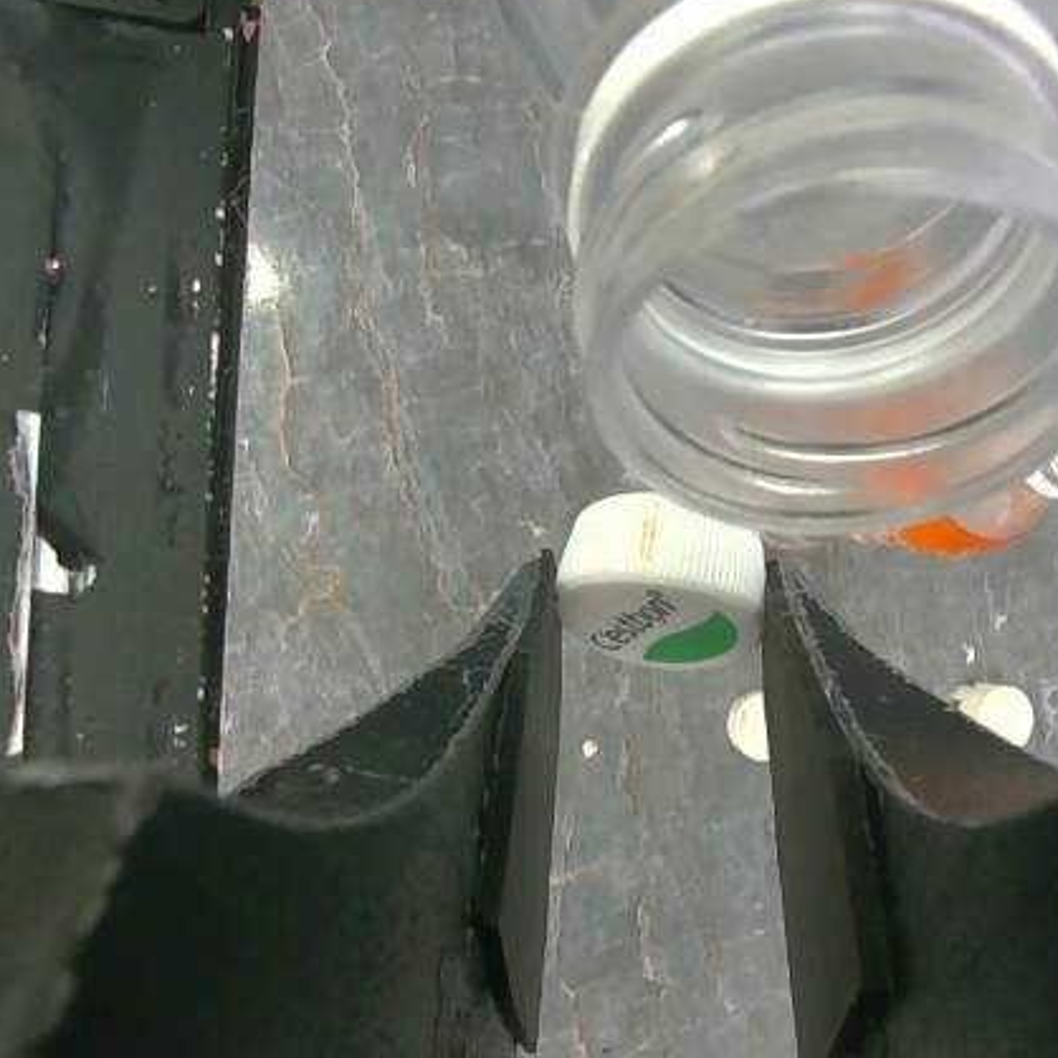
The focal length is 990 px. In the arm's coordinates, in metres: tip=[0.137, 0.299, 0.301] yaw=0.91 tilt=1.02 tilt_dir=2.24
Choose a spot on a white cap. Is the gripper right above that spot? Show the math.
White cap: at (664, 583)
Going straight down, the gripper lands at: (665, 590)
Gap right in the image: about -0.006 m
Gap up in the image: about 0.001 m
Image right, in the arm's axes = (cos(yaw), sin(yaw)) = (cos(0.91), sin(0.91)) = (0.614, 0.790)
Image up, in the arm's axes = (-sin(yaw), cos(yaw)) = (-0.790, 0.614)
Move = gap right * image right + gap up * image up = -0.006 * (0.614, 0.790) + 0.001 * (-0.790, 0.614) = (-0.004, -0.004) m
Goal = tip + move = (0.137, 0.299) + (-0.004, -0.004) = (0.133, 0.295) m
Length of the move = sqrt((-0.004)^2 + (-0.004)^2) = 0.006 m
Lined up (within 0.02 m)? 0.006 < 0.02, so yes
